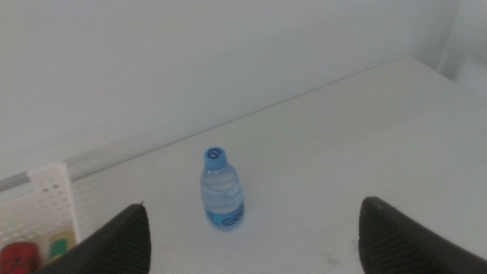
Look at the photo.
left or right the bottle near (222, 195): left
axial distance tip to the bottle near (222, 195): 34.2 cm
